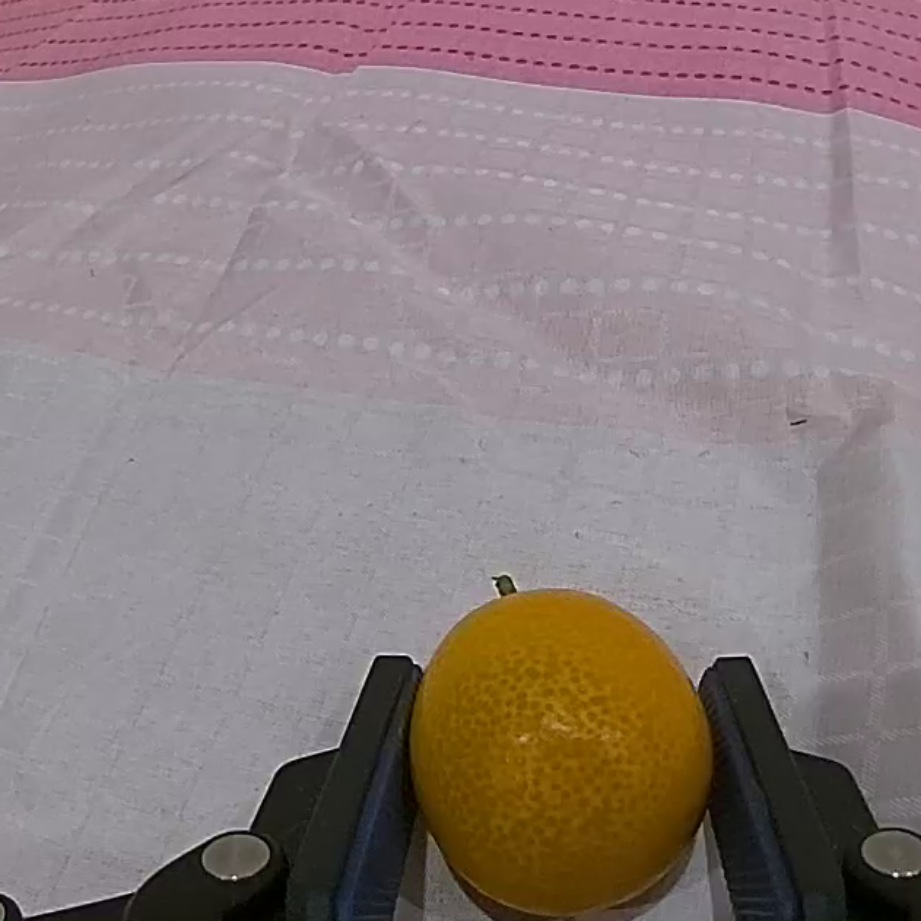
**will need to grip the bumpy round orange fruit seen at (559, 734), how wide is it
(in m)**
0.034 m

